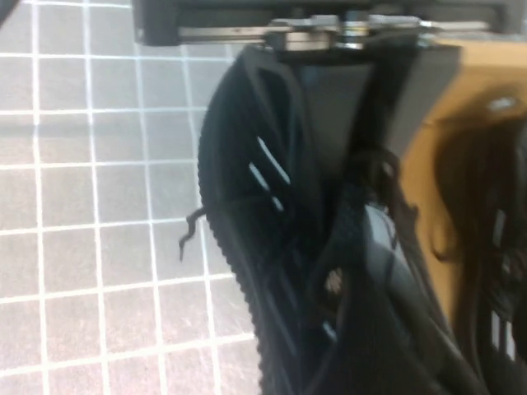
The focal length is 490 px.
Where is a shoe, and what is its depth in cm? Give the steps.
Position in the image: (482, 164)
Opposite edges: (481, 132), (481, 378)
Size in pixels = 378 − 132 = 246 px
Physical size ≈ 19.7 cm
Distance = focal length × physical size / size in pixels = 490 × 19.7 / 246 = 39.2 cm
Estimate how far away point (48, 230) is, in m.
0.364
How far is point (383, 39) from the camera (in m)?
0.149
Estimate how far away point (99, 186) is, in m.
0.381
